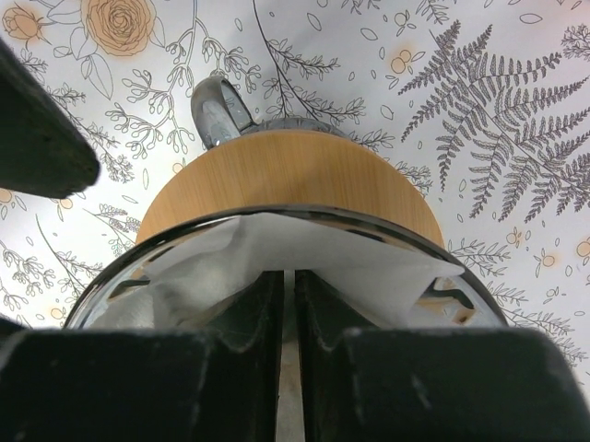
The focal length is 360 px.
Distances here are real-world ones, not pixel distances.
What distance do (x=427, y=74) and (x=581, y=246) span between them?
0.533ft

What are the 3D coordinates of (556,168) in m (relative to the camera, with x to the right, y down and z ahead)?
(0.169, -0.034, 0.229)

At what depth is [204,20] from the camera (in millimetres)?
203

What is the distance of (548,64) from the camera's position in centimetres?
20.9

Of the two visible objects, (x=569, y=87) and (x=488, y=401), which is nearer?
(x=488, y=401)

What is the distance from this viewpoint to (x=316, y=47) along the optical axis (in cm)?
20.8

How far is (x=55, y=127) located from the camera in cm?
6.1

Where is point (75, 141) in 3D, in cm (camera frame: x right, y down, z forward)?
(-4.0, -1.5, 6.5)

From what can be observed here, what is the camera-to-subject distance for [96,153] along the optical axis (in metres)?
0.23

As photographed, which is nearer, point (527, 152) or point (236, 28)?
point (236, 28)

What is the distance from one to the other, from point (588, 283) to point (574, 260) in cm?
2.3

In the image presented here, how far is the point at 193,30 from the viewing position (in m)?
0.20

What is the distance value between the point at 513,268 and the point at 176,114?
0.817 feet

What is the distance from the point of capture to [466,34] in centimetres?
20.5

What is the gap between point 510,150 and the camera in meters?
0.23

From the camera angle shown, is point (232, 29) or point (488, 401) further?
point (232, 29)

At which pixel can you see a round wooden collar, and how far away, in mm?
(287, 176), 122 mm

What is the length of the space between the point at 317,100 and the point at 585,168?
17.7cm

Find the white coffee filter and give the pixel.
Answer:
[332,250]
